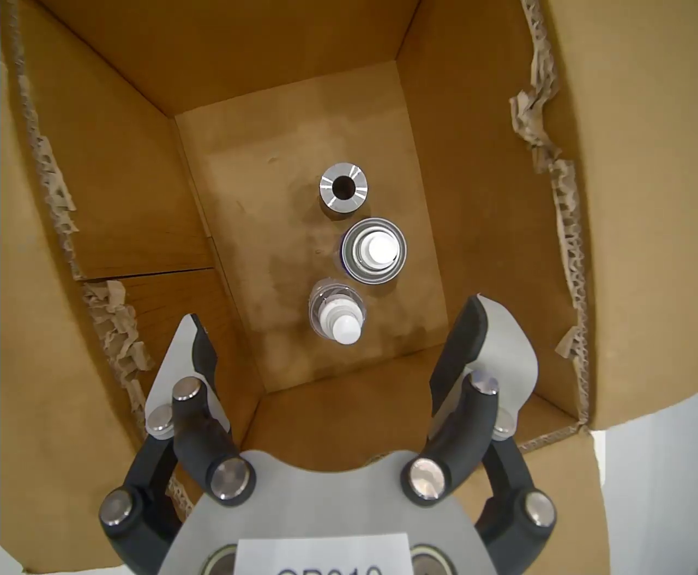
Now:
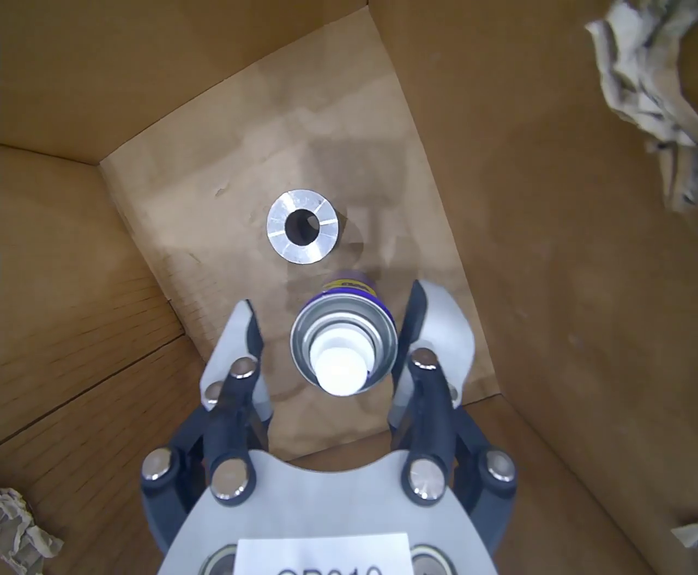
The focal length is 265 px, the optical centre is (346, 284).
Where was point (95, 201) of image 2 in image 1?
[173, 143]
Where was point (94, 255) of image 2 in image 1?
[174, 181]
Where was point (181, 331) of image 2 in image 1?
[211, 265]
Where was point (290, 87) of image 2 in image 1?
[338, 101]
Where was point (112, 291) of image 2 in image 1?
[182, 211]
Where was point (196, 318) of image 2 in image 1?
[229, 254]
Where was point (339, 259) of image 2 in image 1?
[351, 224]
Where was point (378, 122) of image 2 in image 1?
[392, 137]
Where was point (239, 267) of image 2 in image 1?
[275, 219]
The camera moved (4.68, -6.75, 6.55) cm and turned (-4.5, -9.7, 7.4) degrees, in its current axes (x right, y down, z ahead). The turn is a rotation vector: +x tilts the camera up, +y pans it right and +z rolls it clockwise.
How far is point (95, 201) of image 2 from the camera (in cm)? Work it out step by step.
Match in image 1: (173, 143)
Lens distortion: too large to triangulate
Estimated depth ≈ 17.7 cm
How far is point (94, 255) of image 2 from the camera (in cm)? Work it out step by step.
Match in image 1: (174, 181)
Lens distortion: too large to triangulate
Estimated depth ≈ 16.4 cm
